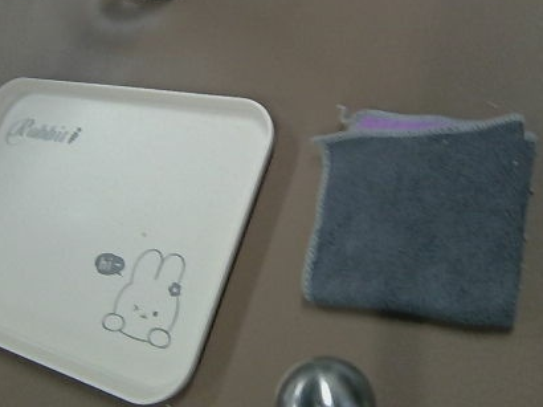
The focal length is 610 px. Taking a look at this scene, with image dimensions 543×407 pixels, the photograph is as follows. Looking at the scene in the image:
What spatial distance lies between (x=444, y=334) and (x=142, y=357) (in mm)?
197

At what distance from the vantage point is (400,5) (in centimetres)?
43.6

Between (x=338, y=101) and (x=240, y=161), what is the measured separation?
8.2 centimetres

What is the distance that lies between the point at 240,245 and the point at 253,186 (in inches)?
1.63

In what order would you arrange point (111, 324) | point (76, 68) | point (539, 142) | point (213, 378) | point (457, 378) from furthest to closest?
point (76, 68) → point (111, 324) → point (213, 378) → point (539, 142) → point (457, 378)

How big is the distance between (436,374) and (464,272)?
5.7 centimetres

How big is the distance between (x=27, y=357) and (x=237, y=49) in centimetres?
27.9

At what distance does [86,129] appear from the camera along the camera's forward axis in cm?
51.7

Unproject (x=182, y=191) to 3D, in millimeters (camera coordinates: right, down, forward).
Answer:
(-66, -9, 452)

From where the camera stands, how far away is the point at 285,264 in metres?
0.398

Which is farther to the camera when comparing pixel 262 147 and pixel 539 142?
pixel 262 147

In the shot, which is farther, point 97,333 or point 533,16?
point 97,333

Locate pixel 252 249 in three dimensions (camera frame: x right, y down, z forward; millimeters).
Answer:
(-13, 31, 411)

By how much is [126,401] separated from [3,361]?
0.390 feet

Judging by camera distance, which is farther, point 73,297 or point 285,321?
point 73,297

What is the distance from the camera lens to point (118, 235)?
1.512 feet

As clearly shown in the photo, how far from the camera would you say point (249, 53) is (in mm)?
477

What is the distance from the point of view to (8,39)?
2.024ft

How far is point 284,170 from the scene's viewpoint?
0.424 m

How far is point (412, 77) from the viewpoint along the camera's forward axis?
0.410 meters

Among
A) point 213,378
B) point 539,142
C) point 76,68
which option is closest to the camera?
point 539,142

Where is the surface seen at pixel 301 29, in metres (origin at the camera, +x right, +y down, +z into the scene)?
(0.023, -0.134, 0.465)

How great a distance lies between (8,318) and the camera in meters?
0.474
